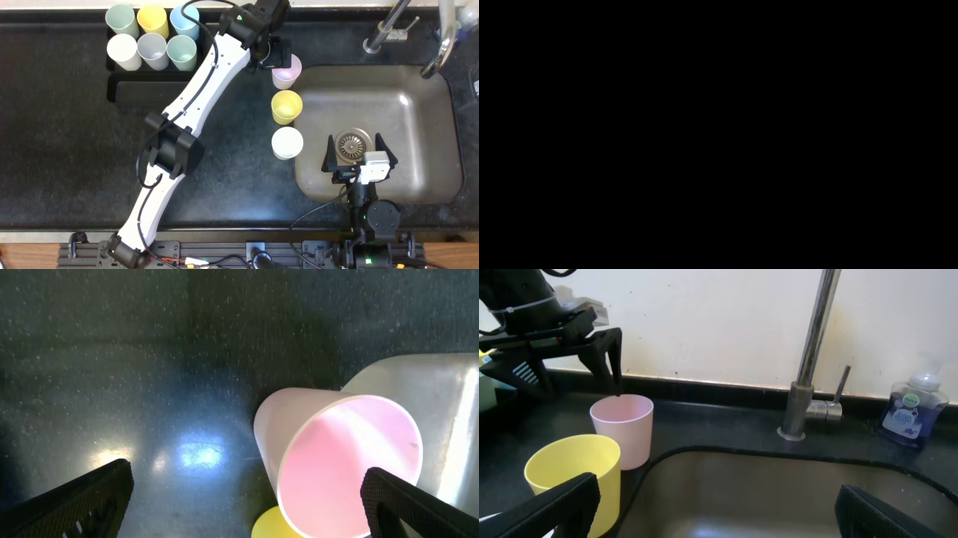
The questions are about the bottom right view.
fingertips → the blue soap bottle seen at (913, 410) (cm)	41.7
lateral correction for the faucet seen at (813, 358)	right
the faucet seen at (813, 358) depth (from camera) (cm)	34.5
